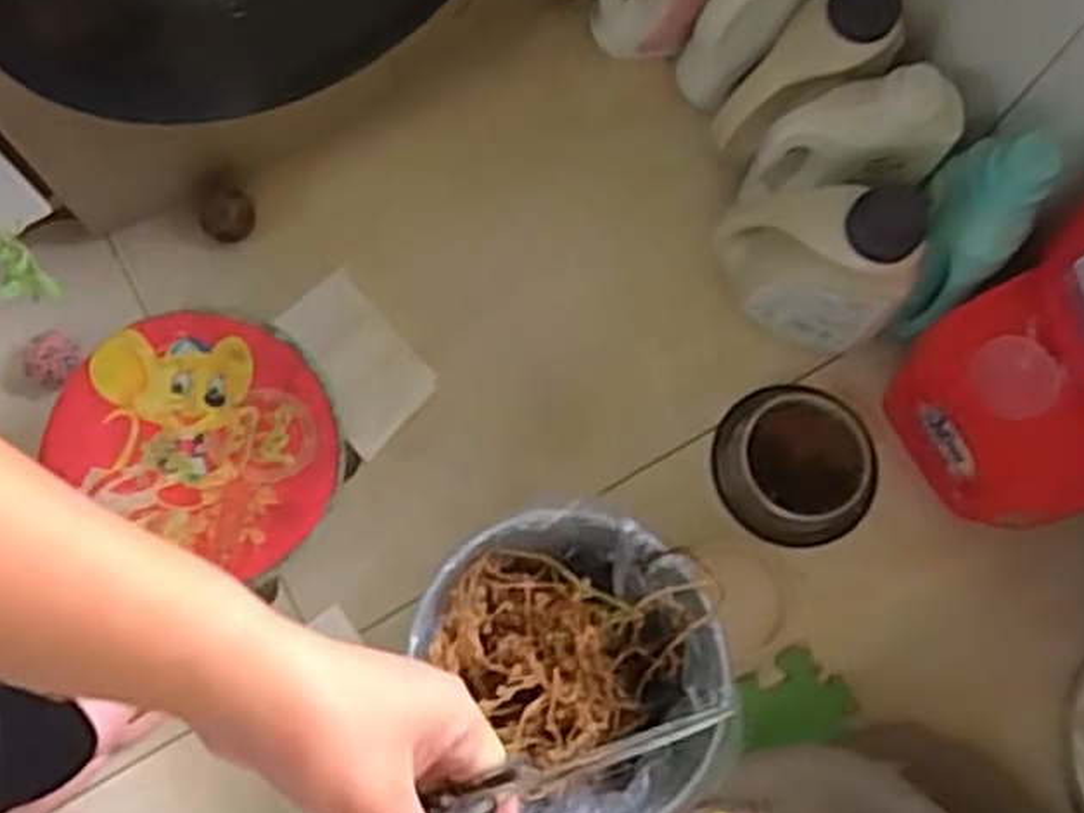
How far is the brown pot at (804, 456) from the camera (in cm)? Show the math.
Opposite edges: (710, 466), (878, 466)
True size ~ 17.8 cm
Apparent size = 878 - 710 = 168 px
Focal length ~ 1080 px
Depth = focal length * true size / apparent size = 1080 * 17.8 / 168 = 114.4 cm
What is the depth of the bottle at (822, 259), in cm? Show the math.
Opposite edges: (714, 238), (925, 238)
True size ~ 21.1 cm
Apparent size = 925 - 714 = 211 px
Depth = focal length * true size / apparent size = 1080 * 21.1 / 211 = 108.0 cm
